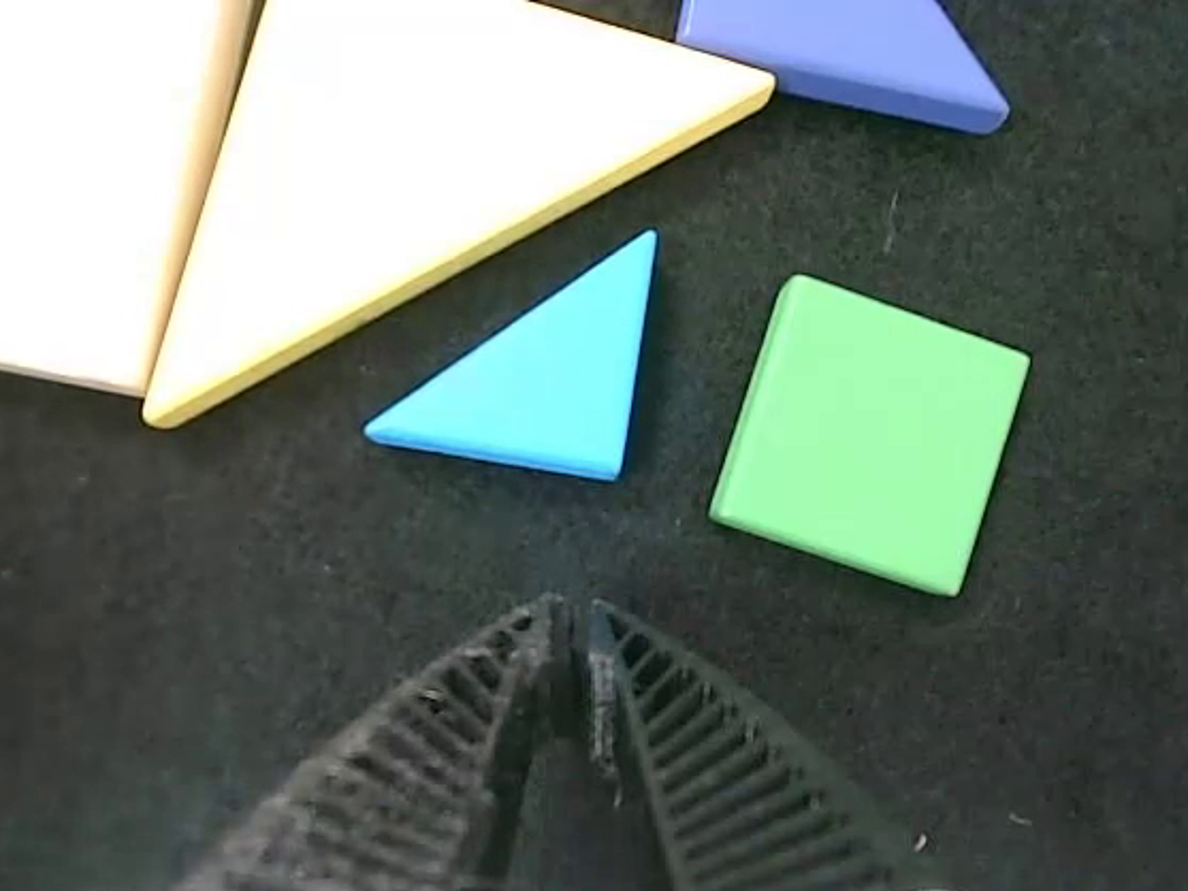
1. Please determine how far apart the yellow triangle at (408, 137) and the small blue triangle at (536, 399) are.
approx. 4.0cm
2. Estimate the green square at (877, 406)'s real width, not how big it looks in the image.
approx. 3.5cm
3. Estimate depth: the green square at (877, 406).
approx. 13.1cm
